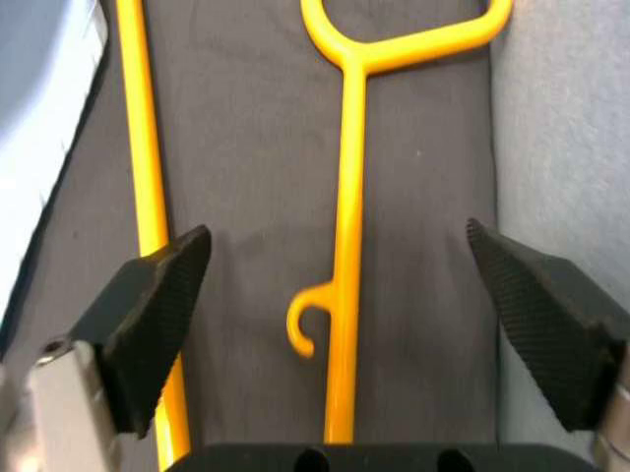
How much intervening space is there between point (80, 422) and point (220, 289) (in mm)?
91

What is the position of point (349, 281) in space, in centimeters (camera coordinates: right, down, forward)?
(1.7, 1.5, 14.6)

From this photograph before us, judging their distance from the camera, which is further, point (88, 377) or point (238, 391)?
point (238, 391)

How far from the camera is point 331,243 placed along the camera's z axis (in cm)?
15.6

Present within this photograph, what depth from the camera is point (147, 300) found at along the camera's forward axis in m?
0.08

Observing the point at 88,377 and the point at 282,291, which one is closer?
the point at 88,377

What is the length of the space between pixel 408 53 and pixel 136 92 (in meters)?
0.13

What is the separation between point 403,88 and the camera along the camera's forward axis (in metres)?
0.17

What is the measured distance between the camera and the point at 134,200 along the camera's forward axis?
149 millimetres

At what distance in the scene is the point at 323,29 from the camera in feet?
0.53

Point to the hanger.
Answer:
(346, 197)

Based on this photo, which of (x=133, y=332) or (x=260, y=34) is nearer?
(x=133, y=332)

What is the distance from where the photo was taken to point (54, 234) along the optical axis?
14.5 cm

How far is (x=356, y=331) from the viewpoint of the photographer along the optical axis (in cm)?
14.6

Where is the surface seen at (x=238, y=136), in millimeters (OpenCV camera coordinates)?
(-36, -38, 157)

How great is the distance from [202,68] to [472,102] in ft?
0.47

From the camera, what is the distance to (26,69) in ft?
0.47

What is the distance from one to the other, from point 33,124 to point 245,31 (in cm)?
10.2
